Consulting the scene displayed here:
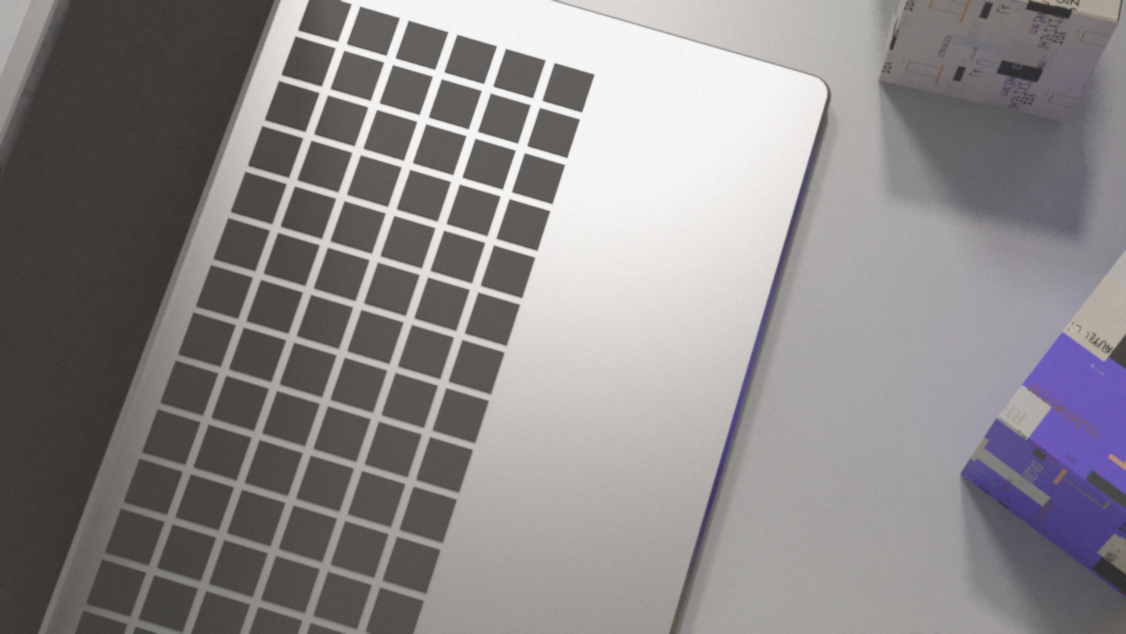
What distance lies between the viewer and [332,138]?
983 mm

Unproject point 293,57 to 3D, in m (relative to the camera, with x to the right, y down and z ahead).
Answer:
(-0.100, -0.096, 0.993)

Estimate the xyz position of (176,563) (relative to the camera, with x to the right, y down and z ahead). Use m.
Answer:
(-0.134, 0.086, 0.929)

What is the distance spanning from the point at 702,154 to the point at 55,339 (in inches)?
10.19

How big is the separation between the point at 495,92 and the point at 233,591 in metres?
0.210

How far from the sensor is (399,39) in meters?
0.998

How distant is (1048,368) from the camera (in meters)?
0.901

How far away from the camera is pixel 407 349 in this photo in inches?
37.69

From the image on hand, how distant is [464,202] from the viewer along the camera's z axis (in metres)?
0.976

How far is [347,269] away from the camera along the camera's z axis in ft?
3.171

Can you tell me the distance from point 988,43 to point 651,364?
0.168 m

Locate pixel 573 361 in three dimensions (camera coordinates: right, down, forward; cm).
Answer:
(0.4, 1.6, 95.9)

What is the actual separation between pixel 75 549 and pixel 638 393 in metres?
0.205

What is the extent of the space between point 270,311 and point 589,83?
0.480 ft

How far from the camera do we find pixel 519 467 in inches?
37.23

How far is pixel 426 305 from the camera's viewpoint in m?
0.963

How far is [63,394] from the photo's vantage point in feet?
2.880
